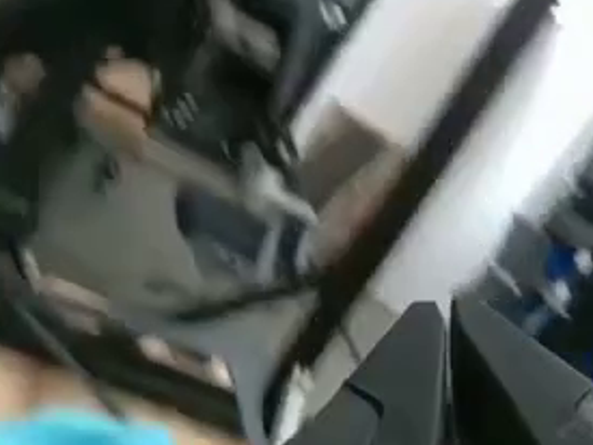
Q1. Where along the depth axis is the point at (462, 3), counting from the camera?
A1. Looking through the camera, the point at (462, 3) is about 422 centimeters away.

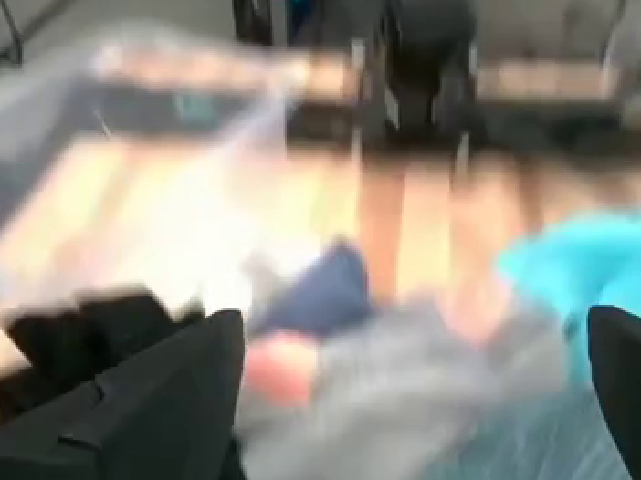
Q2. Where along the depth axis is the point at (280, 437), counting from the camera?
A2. Looking through the camera, the point at (280, 437) is about 30 centimeters away.

